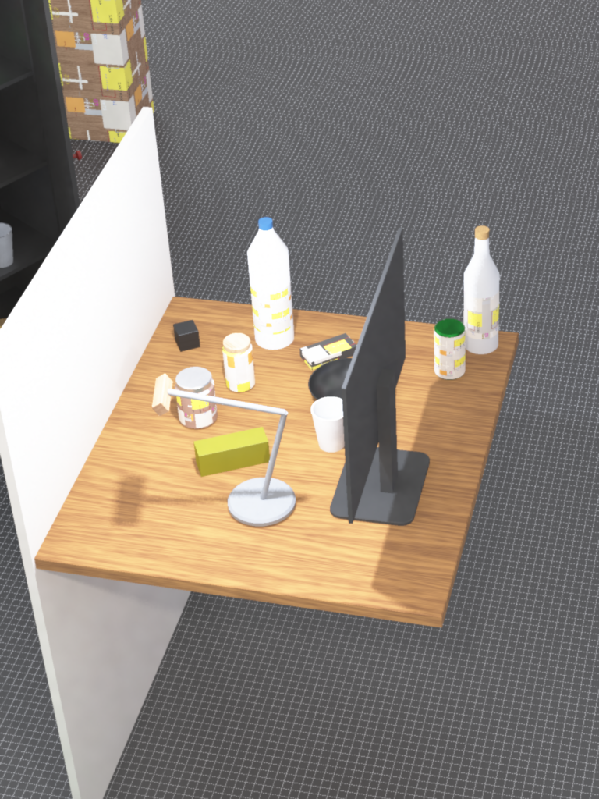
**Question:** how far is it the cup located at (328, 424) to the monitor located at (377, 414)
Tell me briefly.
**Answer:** Around 0.21 m.

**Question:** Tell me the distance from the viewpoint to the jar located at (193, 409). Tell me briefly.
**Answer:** About 3.75 m from the camera.

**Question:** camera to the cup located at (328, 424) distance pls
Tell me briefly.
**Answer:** 3.65 m, roughly.

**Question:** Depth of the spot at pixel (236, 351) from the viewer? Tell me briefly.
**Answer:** 3.81 m, roughly.

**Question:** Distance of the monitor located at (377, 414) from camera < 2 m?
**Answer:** no

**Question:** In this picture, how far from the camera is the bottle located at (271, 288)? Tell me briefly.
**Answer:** Maybe 3.89 m.

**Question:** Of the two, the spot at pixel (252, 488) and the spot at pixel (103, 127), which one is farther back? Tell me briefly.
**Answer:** The spot at pixel (103, 127), by depth.

